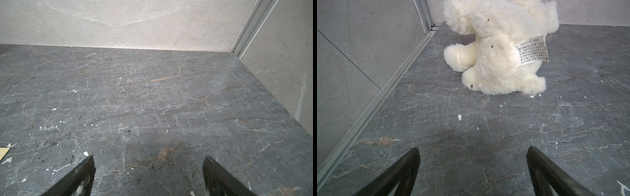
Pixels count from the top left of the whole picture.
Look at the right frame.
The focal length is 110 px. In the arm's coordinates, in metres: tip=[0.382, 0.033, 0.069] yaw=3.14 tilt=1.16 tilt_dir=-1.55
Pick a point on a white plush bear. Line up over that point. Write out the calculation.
White plush bear: pixel (499, 51)
Going straight down, the gripper lands at: (474, 167)
Gap right in the image ≈ 0.035 m
Gap up in the image ≈ 0.094 m
Image right, in the arm's axes = (cos(yaw), sin(yaw)) = (cos(3.14), sin(3.14)) = (-1.000, 0.002)
Image up, in the arm's axes = (-sin(yaw), cos(yaw)) = (-0.002, -1.000)
Move = gap right * image right + gap up * image up = 0.035 * (-1.000, 0.002) + 0.094 * (-0.002, -1.000) = (-0.035, -0.094) m
Target = tip + move = (0.382, 0.033) + (-0.035, -0.094) = (0.347, -0.061) m
Length of the move = sqrt((-0.035)^2 + (-0.094)^2) = 0.100 m
Lined up before moving (within 0.02 m)? 0.100 >= 0.02, so no
